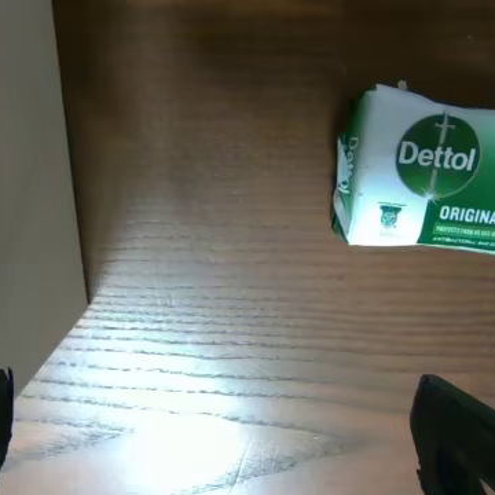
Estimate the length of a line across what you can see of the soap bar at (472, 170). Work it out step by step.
Actual size: about 4.8 cm
Endpoints: (465, 251), (479, 108)
Apparent size = sqrt((479 - 465)^2 + (251 - 108)^2) = 144 px
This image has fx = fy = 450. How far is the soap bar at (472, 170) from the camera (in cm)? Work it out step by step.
Distance = focal length * actual size / apparent size = 450 * 4.8 / 144 = 15.0 cm
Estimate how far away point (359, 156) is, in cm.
15.4
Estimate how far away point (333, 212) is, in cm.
17.3
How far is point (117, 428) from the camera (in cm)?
20.4
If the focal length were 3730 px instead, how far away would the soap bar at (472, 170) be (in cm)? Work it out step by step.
Distance = focal length * actual size / apparent size = 3730 * 4.8 / 144 = 124.3 cm
